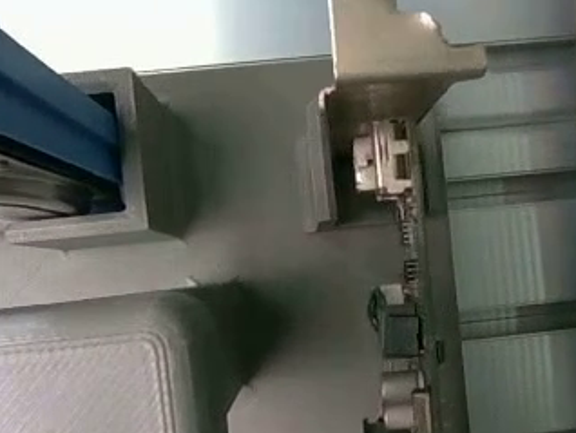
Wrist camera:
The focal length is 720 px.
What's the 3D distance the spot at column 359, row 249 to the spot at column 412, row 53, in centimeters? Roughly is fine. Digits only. 10
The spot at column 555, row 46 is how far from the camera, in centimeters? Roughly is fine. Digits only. 21
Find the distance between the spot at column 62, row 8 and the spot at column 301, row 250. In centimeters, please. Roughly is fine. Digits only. 10
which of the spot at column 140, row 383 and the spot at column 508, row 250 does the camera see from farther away spot at column 508, row 250
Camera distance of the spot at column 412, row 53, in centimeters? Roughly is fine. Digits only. 12
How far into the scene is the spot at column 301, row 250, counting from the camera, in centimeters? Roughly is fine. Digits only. 21
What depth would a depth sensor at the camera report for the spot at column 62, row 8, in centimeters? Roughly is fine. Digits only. 22
